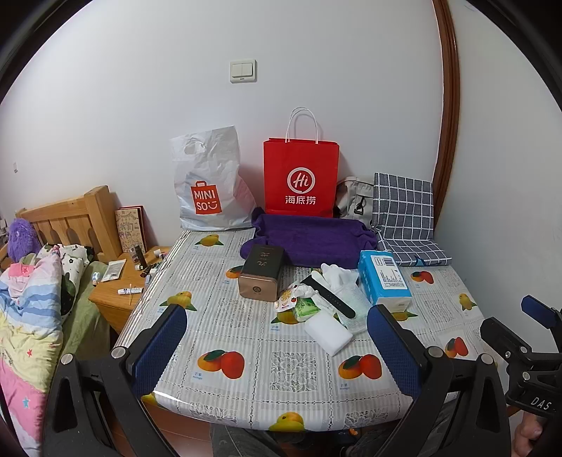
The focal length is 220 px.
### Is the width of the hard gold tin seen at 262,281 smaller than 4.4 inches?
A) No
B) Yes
B

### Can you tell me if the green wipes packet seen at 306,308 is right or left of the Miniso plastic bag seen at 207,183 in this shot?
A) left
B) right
B

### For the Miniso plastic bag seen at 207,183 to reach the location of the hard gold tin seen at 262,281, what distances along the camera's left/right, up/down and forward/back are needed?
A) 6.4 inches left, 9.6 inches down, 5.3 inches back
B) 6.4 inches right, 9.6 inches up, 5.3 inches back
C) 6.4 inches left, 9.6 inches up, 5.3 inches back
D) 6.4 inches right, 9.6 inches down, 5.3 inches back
D

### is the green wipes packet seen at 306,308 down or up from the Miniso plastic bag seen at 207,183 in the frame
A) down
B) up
A

